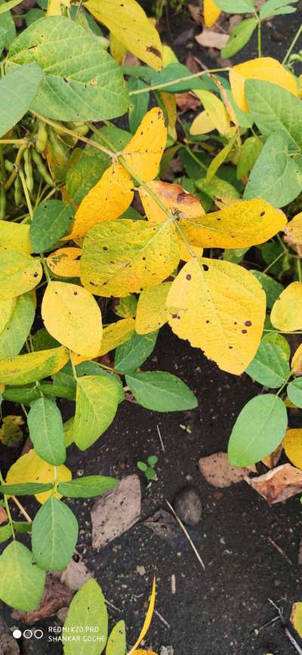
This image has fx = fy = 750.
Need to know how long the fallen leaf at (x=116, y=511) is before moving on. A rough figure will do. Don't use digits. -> nine centimetres
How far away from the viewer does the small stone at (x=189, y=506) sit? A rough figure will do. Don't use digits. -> eighty-one centimetres
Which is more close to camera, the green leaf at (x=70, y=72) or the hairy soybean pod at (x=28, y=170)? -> the green leaf
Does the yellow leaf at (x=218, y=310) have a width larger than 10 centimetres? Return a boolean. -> false
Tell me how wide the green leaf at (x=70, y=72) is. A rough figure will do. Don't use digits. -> eight centimetres
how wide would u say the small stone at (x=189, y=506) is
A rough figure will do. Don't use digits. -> three centimetres
